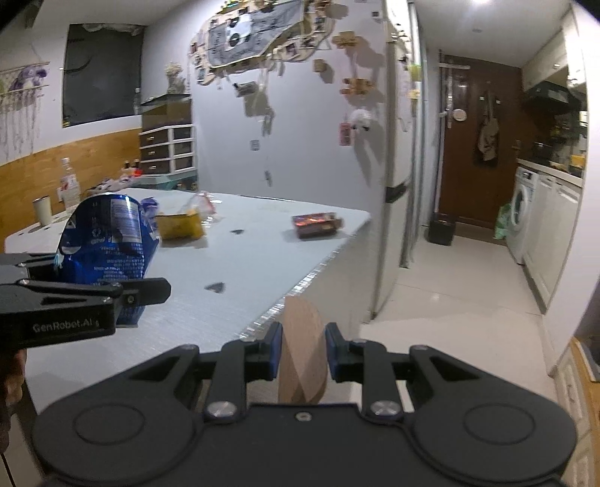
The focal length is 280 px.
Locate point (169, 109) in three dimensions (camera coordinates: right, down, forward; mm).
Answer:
(-791, -872, 1299)

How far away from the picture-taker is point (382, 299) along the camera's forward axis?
58.78 inches

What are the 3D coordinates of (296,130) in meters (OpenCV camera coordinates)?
(-0.048, -0.608, 1.206)

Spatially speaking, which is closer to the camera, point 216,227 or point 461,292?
point 216,227

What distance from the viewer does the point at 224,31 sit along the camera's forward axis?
1.113 metres

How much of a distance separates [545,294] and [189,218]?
198.2 centimetres

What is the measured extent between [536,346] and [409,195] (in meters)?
1.231

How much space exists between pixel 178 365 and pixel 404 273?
6.541ft

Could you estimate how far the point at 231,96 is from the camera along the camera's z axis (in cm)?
128.1

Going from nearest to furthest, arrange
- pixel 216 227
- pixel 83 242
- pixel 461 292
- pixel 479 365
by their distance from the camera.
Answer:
pixel 83 242 < pixel 216 227 < pixel 479 365 < pixel 461 292

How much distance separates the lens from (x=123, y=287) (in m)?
0.143

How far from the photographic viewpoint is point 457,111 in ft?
7.779

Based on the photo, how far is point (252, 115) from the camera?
4.201ft

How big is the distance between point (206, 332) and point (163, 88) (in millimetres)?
1951

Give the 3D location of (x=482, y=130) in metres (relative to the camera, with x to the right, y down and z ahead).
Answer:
(1.899, -1.398, 2.342)

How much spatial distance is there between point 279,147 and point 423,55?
59.04 inches

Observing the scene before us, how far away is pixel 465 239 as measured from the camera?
251.6 cm

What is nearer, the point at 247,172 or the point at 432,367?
the point at 432,367

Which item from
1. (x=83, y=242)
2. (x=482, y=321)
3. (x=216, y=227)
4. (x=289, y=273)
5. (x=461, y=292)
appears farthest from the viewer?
(x=461, y=292)

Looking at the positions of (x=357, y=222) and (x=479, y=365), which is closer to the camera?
(x=357, y=222)

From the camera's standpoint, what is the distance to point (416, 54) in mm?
1300

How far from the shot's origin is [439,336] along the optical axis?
1.310 metres

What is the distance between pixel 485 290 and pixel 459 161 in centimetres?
164.5
